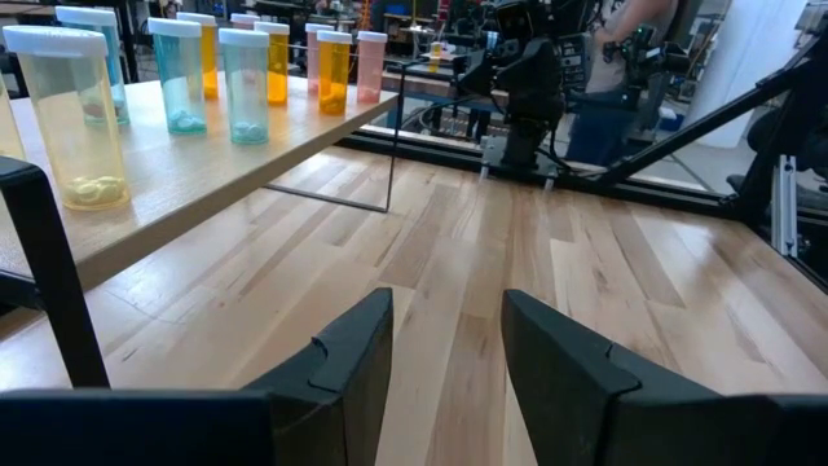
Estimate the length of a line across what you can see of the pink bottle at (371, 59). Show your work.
Real size ≈ 6.1 cm
Opposite edges: (371, 33), (371, 102)
Size in the image = 102 − 33 = 69 px
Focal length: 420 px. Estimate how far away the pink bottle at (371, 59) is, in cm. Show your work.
Distance = focal length × real size ÷ size in the image = 420 × 6.1 ÷ 69 = 37.1 cm
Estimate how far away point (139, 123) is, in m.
0.258
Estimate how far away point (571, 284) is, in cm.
43.4
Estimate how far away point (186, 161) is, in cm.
21.4
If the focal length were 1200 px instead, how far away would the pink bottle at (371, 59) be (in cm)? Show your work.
Distance = focal length × real size ÷ size in the image = 1200 × 6.1 ÷ 69 = 106.1 cm
